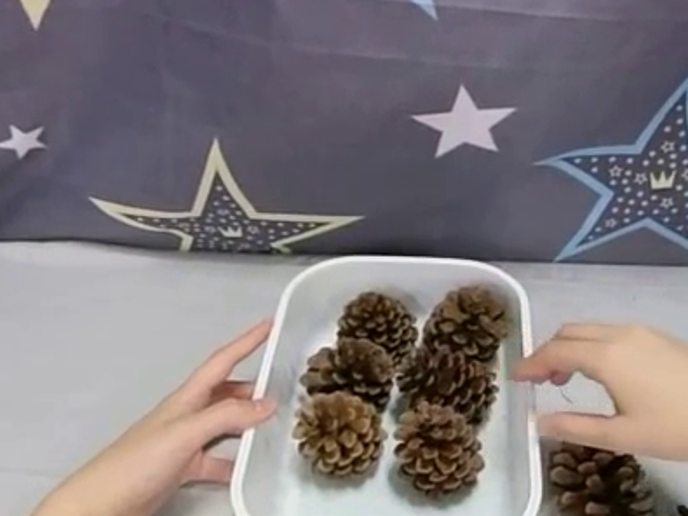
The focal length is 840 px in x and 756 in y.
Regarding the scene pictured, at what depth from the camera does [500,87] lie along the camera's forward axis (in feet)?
1.686

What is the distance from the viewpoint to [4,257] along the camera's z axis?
28.47 inches

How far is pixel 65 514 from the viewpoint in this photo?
432 millimetres

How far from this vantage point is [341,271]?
0.611 meters

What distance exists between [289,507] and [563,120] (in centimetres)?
32.1

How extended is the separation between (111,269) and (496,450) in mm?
350

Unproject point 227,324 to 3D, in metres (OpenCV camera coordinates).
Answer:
(-0.081, 0.053, 0.620)

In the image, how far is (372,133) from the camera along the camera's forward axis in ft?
1.817

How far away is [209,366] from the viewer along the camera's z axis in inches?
20.01

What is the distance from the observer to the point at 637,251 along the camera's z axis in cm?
65.1

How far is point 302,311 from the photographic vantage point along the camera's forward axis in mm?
575

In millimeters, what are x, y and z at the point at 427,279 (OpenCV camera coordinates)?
(60, 17, 601)

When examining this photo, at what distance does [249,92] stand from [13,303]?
267 mm

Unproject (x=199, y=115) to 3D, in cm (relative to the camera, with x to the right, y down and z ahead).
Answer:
(-9.4, -10.5, 58.2)

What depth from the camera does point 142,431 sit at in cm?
45.9

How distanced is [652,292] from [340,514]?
0.314m
